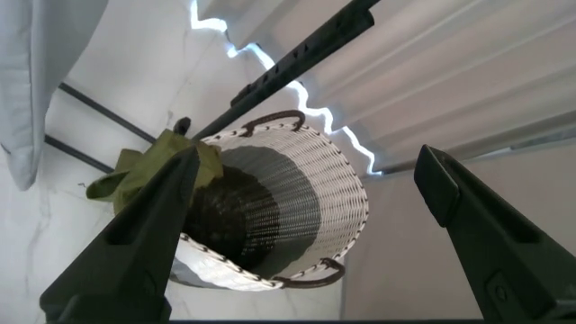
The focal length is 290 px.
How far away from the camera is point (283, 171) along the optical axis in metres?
0.830

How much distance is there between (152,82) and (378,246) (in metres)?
1.060

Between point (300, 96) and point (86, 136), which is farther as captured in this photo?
point (300, 96)

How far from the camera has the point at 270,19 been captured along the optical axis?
3.422ft

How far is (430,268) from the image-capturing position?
103.5 centimetres

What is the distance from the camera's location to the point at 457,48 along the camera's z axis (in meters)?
1.001

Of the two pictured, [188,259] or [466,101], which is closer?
[188,259]

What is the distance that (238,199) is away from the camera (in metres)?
0.964

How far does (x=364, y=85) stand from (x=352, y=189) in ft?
2.045

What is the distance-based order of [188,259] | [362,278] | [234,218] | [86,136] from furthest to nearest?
1. [362,278]
2. [234,218]
3. [86,136]
4. [188,259]

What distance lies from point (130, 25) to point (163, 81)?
20.4 centimetres

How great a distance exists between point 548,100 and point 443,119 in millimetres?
341

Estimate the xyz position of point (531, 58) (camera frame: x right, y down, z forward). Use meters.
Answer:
(0.809, -0.340, 0.939)

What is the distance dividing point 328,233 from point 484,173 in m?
0.744

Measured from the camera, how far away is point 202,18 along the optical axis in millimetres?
1093

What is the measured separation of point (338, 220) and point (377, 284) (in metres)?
0.514

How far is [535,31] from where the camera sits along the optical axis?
34.87 inches

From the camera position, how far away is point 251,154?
0.749 m

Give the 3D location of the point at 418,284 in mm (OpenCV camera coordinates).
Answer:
(481, 445, 1036)

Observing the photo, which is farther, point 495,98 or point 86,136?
point 495,98

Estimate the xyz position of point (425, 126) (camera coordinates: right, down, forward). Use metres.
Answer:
(0.624, -0.156, 1.291)

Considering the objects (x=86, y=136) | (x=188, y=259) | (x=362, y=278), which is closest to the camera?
(x=188, y=259)

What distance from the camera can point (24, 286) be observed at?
60.4 centimetres
